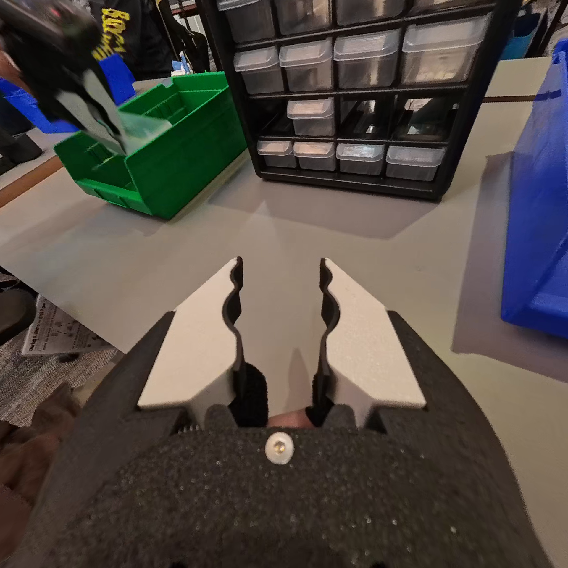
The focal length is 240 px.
**Question:** Which is closest to the camera between the table at pixel (276, 233) and pixel (167, 69)?
**Answer:** The table at pixel (276, 233)

**Question:** From where the camera stands, is pixel (455, 256) or the green bin at pixel (172, 166) closer?
**Answer:** Pixel (455, 256)

**Question:** distance from camera to pixel (326, 296) (cm)? Round it.
**Answer:** About 10 cm

**Question:** How far is the green bin at pixel (172, 166) located from pixel (167, 69) (cm)? Round it.
**Answer:** About 121 cm

